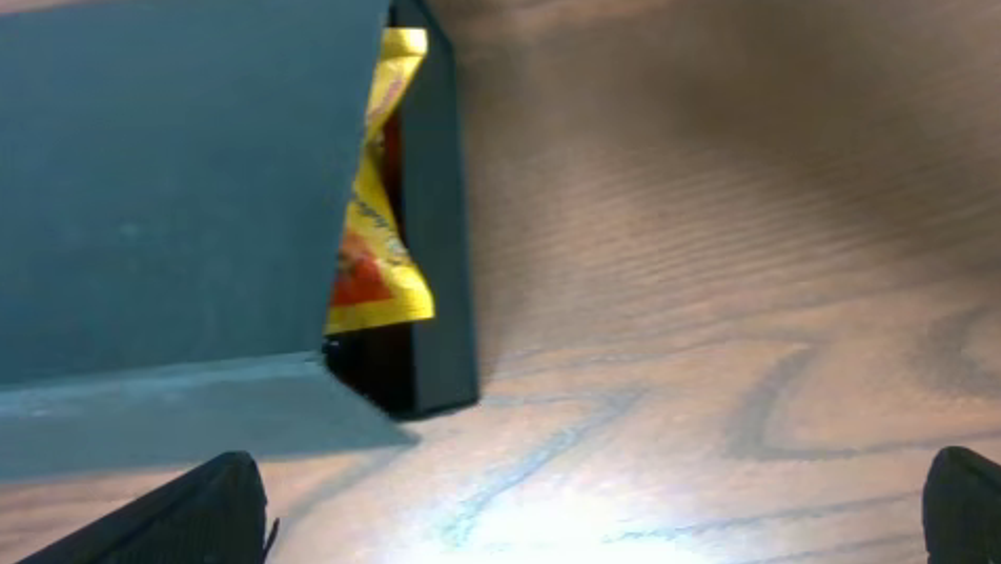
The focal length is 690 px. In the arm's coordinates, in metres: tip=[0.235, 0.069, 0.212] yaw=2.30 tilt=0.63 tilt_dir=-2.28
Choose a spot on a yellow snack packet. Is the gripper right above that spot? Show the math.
Yellow snack packet: pixel (383, 295)
Where the gripper would land: (633, 422)
Error right in the image ≈ -0.084 m
Error up in the image ≈ 0.047 m
Image right, in the arm's axes = (cos(yaw), sin(yaw)) = (cos(2.30), sin(2.30)) = (-0.666, 0.746)
Image up, in the arm's axes = (-sin(yaw), cos(yaw)) = (-0.746, -0.666)
Move = error right × image right + error up × image up = -0.084 × (-0.666, 0.746) + 0.047 × (-0.746, -0.666) = (0.021, -0.094) m
Goal = tip + move = (0.235, 0.069) + (0.021, -0.094) = (0.256, -0.025) m
Distance to move = √(0.021² + (-0.094)²) = 0.096 m
Lined up (within 0.02 m)? 0.096 ≥ 0.02, so no
